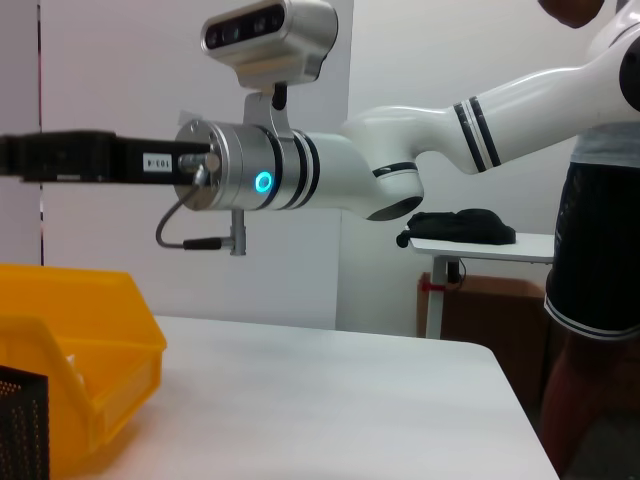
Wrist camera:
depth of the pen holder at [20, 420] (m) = 0.3
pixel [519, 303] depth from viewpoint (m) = 2.5
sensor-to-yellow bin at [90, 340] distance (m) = 0.5
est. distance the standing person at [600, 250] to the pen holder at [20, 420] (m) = 1.0
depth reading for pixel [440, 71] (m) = 2.6
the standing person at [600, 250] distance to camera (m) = 1.1
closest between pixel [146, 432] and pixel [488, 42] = pixel [146, 432]
